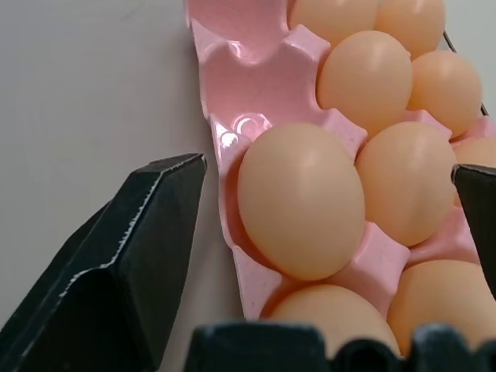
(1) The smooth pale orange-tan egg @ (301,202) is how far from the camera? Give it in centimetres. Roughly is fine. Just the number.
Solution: 11
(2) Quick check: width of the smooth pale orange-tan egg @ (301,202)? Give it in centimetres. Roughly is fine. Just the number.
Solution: 4
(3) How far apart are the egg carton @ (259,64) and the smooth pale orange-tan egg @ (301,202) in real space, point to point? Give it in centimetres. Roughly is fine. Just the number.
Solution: 7
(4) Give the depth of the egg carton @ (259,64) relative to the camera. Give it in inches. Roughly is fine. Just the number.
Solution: 6
